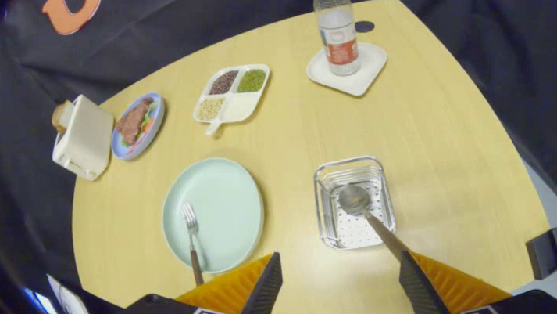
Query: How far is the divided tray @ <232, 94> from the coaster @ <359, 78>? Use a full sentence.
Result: Measured in 3D, the distance from the divided tray @ <232, 94> to the coaster @ <359, 78> is 26.5 centimetres.
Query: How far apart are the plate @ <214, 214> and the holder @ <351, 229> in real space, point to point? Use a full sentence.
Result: Between the plate @ <214, 214> and the holder @ <351, 229>, the distance is 22.6 centimetres.
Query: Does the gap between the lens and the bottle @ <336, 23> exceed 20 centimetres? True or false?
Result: true
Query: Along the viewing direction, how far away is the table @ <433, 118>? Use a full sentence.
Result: The photo places the table @ <433, 118> at a depth of 33.9 centimetres.
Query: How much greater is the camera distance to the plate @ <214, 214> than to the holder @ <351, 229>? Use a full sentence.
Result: The difference in camera distance, the plate @ <214, 214> minus the holder @ <351, 229>, is 10.3 centimetres.
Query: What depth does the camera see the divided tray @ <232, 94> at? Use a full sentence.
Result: The camera's distance to the divided tray @ <232, 94> comes out to 51.9 centimetres.
